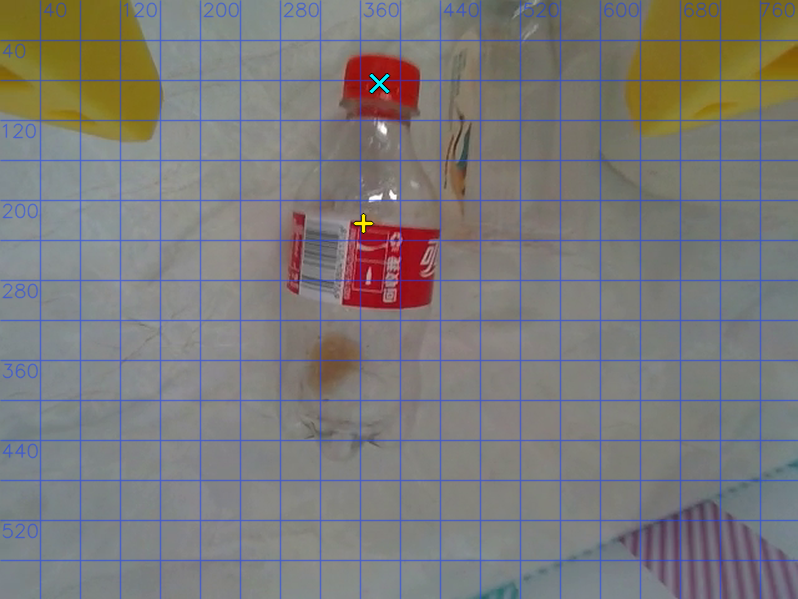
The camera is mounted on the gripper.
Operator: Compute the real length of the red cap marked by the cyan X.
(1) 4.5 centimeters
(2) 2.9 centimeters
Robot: (2) 2.9 centimeters
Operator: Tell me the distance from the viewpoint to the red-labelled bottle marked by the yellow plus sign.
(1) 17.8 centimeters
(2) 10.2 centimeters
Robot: (1) 17.8 centimeters
